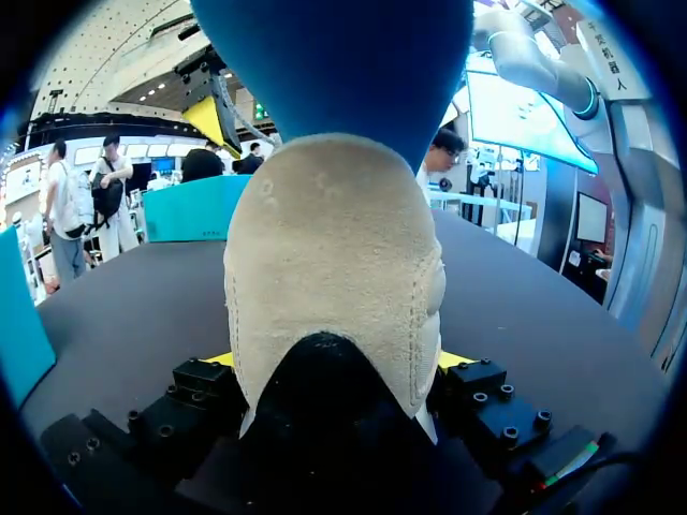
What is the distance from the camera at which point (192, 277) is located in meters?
0.267

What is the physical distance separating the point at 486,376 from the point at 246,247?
0.086 m

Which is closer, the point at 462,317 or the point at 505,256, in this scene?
the point at 462,317

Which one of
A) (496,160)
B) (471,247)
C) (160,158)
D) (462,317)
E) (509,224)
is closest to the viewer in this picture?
(462,317)

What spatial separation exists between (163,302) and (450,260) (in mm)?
403

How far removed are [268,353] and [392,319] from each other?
0.033 m

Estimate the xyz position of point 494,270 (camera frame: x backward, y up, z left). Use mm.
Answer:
(-287, -12, -231)

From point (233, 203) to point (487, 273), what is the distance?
0.503 metres

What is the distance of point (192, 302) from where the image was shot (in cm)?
20.7

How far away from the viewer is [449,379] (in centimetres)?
6.6

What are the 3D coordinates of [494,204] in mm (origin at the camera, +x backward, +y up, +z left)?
(-1966, 625, -1634)

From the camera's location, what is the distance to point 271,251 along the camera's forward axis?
0.181ft

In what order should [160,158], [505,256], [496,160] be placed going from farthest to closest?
[160,158], [496,160], [505,256]

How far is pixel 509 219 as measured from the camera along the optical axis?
2.163m

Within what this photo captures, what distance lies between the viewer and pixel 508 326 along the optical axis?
0.162 metres

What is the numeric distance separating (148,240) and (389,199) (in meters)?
0.693

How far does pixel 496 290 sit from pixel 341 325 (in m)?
0.260

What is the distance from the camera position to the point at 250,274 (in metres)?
0.056

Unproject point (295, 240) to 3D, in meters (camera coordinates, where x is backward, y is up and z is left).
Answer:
(-0.055, 0.005, 0.011)

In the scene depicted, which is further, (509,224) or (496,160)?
(496,160)

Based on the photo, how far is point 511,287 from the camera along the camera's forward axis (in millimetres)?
235

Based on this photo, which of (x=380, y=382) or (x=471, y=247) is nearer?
(x=380, y=382)

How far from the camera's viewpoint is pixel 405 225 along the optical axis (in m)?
0.056
